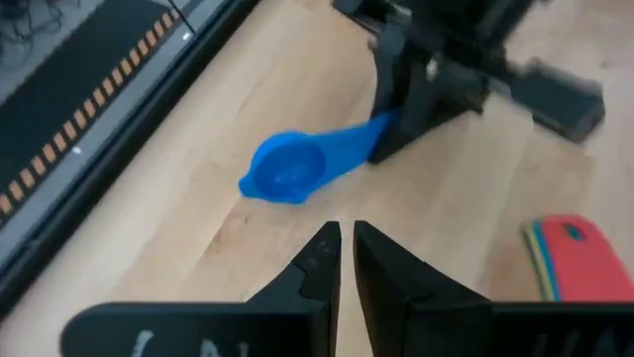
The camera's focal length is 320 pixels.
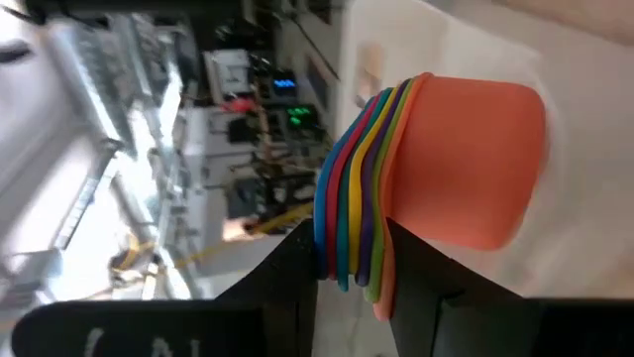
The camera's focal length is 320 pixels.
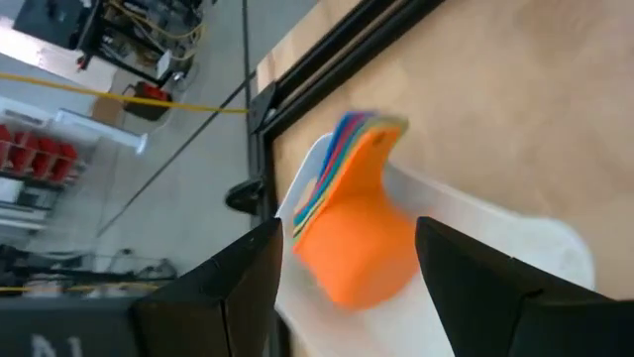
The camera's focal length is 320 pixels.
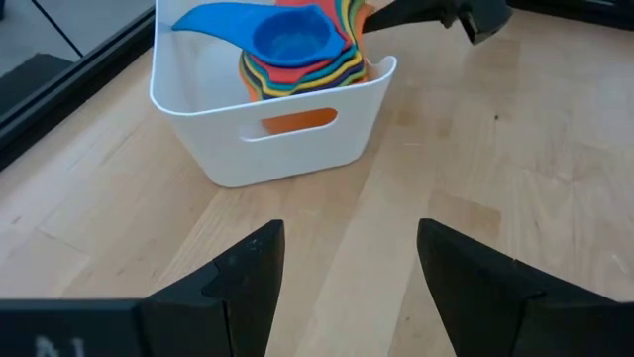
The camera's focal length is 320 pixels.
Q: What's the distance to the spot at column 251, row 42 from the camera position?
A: approximately 0.202 m
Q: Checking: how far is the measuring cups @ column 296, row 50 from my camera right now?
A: approximately 0.206 m
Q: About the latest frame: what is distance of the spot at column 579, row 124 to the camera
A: approximately 0.263 m
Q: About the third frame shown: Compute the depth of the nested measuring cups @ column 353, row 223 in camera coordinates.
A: approximately 0.214 m
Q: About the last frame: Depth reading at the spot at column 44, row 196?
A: approximately 0.222 m
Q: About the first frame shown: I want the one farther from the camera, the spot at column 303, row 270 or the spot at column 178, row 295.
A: the spot at column 178, row 295
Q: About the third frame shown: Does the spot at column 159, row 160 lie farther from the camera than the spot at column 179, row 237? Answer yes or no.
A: yes
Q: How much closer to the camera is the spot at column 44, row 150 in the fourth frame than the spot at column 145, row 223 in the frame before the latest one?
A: 2.962 m
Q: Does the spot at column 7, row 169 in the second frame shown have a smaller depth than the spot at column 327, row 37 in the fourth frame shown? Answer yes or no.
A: no
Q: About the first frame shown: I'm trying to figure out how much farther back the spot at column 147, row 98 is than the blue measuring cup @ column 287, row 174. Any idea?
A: approximately 0.083 m
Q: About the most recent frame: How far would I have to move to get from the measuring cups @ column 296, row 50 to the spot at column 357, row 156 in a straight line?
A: approximately 0.084 m
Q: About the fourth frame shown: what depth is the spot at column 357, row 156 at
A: approximately 0.236 m
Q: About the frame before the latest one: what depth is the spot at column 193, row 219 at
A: approximately 2.468 m
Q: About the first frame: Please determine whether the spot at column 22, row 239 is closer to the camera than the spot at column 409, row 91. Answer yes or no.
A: no
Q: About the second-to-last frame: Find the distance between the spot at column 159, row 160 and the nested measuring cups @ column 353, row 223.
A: approximately 3.695 m
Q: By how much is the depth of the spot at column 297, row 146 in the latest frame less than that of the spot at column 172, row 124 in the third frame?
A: 3.269 m
